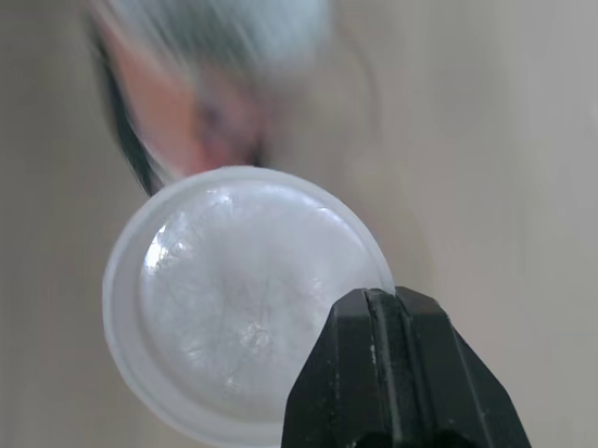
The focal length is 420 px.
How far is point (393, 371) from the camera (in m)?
0.065
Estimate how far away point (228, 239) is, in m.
0.115
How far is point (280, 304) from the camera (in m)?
0.118
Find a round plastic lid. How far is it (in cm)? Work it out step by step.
Location: (230, 268)
Edges: (151, 408), (312, 184)
Span in pixels = √((312 - 151)² + (408 - 184)²) = 276 px
Actual span ≈ 7.4 cm
Depth = focal length · actual span / span in pixels = 420 · 7.4 / 276 = 11.3 cm
